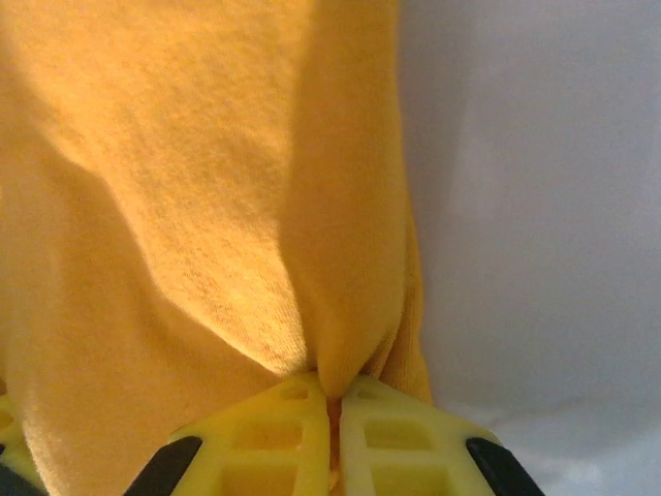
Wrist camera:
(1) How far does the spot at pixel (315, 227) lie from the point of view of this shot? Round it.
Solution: It's about 9 cm away.
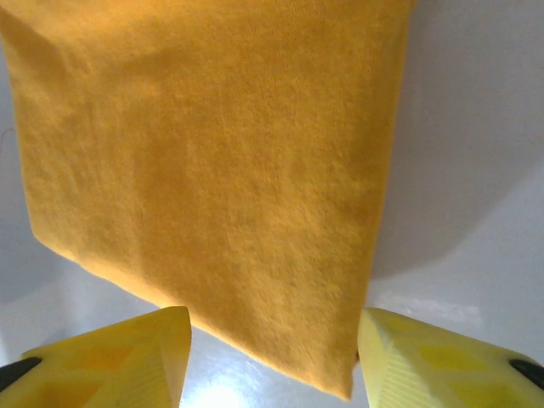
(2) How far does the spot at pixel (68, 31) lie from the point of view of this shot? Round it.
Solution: It's about 16 cm away.
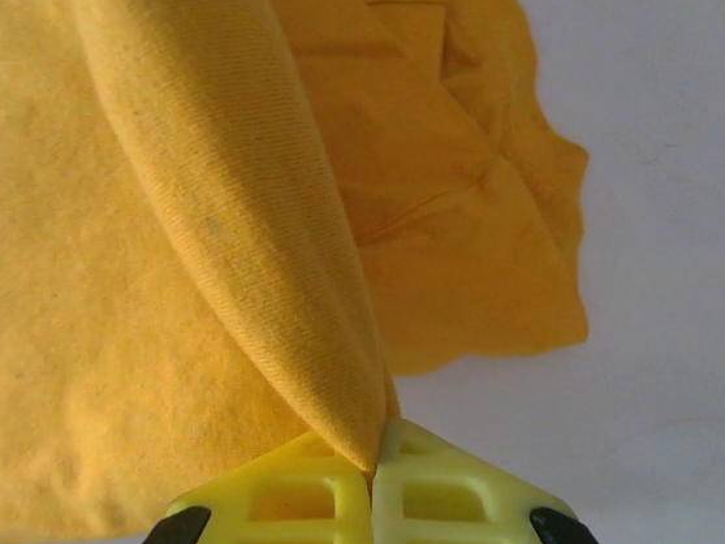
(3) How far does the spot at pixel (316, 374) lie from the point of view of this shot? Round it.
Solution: It's about 7 cm away.
